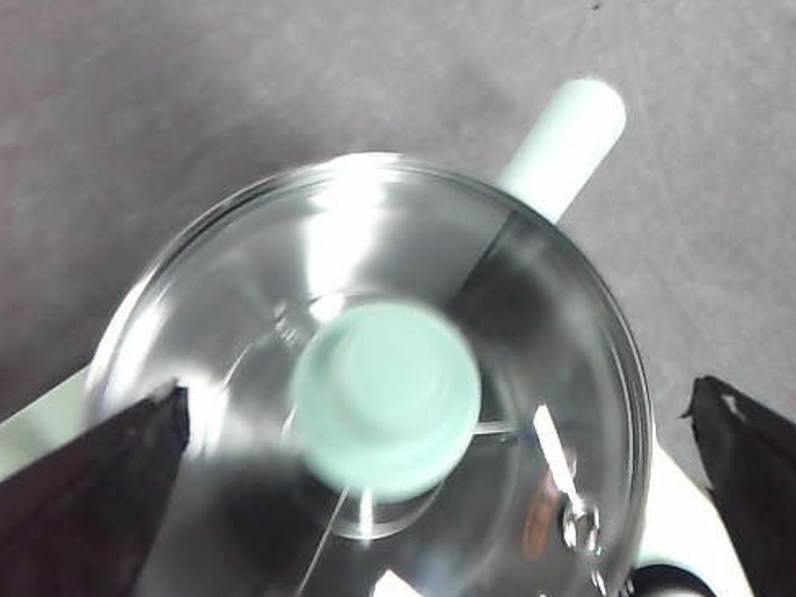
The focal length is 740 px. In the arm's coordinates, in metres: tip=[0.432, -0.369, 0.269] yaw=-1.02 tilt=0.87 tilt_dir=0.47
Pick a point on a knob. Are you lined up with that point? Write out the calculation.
Knob: pixel (384, 397)
Going straight down, the gripper lands at: (419, 480)
Offset right in the image ~ -0.009 m
Offset up in the image ~ 0.015 m
Image right, in the arm's axes = (cos(yaw), sin(yaw)) = (cos(-1.02), sin(-1.02)) = (0.523, -0.852)
Image up, in the arm's axes = (-sin(yaw), cos(yaw)) = (0.852, 0.523)
Move = offset right * image right + offset up * image up = -0.009 * (0.523, -0.852) + 0.015 * (0.852, 0.523) = (0.008, 0.016) m
Target = tip + move = (0.432, -0.369) + (0.008, 0.016) = (0.440, -0.353) m
Length of the move = sqrt(0.008**2 + 0.016**2) = 0.018 m
Lined up (within 0.02 m)? 0.018 < 0.02, so yes
